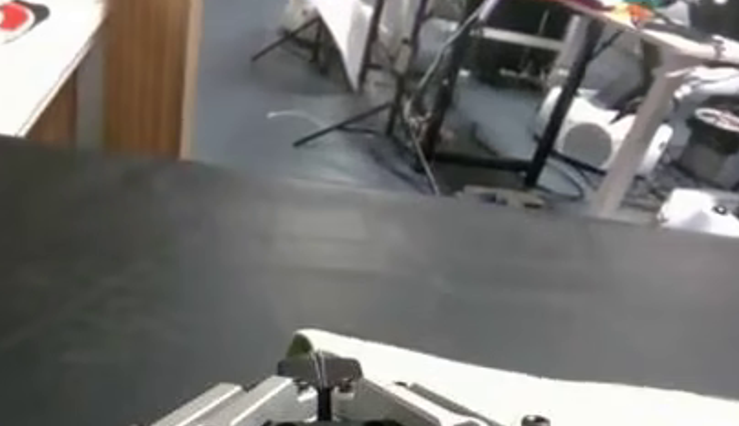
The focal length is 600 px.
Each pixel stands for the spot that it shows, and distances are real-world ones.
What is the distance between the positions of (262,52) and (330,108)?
2.218 ft

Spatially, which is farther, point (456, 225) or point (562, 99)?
point (562, 99)

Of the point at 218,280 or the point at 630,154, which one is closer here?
the point at 218,280

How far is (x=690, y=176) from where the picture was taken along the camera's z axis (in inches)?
126.17

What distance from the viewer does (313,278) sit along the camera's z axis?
379mm

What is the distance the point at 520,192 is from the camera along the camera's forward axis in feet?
8.080

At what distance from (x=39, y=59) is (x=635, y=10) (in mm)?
1536

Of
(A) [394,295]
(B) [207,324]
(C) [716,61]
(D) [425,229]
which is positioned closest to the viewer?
(B) [207,324]

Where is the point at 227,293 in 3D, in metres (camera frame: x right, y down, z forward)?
(-0.084, 0.047, 0.345)

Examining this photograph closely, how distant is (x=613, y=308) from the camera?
1.450ft

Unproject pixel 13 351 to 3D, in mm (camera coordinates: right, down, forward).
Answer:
(-170, 67, 267)

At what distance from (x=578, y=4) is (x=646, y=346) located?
1551 millimetres

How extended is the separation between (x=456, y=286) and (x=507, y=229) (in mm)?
107

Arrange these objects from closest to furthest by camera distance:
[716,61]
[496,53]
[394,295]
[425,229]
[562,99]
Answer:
[394,295] → [425,229] → [716,61] → [562,99] → [496,53]

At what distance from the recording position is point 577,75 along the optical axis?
91.83 inches

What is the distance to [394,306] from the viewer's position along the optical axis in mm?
377

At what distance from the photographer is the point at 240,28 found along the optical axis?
3.627 meters

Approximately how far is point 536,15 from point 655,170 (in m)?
1.281

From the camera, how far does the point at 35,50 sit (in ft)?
1.983

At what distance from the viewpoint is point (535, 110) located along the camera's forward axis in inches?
138.62

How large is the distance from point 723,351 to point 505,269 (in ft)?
0.489

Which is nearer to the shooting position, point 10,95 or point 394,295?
point 394,295

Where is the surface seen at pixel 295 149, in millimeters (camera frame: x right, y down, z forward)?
(-295, -249, 2343)
